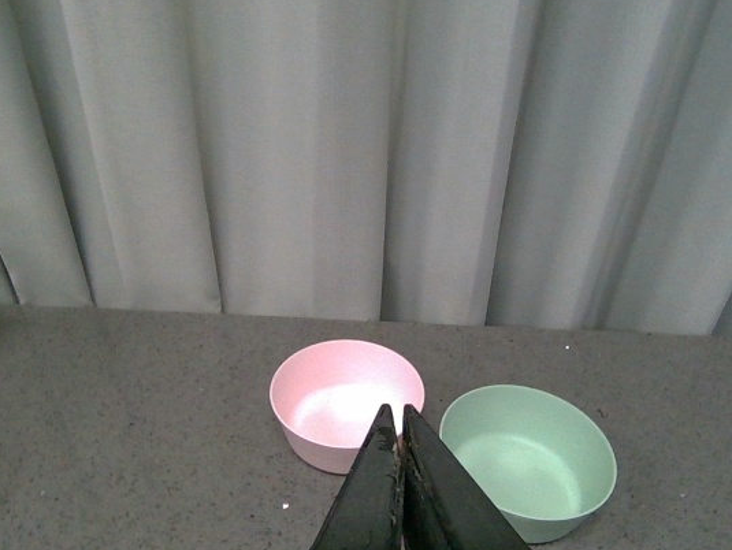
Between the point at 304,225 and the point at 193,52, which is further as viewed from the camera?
the point at 304,225

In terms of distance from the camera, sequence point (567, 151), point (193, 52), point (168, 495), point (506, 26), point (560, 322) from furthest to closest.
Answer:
point (560, 322), point (567, 151), point (193, 52), point (506, 26), point (168, 495)

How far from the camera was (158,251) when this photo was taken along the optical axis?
532 mm

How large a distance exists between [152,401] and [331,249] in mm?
215

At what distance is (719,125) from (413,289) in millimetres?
316

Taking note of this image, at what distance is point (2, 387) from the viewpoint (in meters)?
0.47

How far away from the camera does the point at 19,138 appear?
0.46 meters

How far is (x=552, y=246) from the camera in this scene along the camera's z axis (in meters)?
0.56

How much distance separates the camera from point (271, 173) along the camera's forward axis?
1.632ft

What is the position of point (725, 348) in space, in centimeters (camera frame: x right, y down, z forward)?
(36.5, 7.5, 56.4)

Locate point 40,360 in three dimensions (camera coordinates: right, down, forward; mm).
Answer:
(-315, 82, 505)

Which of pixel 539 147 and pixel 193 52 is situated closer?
pixel 193 52

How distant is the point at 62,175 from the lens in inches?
20.21

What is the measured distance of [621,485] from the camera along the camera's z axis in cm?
40.8

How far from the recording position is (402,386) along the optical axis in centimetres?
44.7

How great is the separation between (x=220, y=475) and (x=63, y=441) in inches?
5.42

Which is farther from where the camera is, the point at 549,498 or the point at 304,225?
the point at 304,225

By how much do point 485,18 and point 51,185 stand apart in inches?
16.13

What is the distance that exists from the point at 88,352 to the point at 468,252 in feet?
1.27

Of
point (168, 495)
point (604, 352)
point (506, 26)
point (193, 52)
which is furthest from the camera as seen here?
point (604, 352)

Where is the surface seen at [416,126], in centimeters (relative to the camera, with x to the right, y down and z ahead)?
(4.5, -13.4, 50.2)

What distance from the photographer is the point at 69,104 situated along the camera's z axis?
475 mm

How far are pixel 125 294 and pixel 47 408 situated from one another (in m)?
0.15
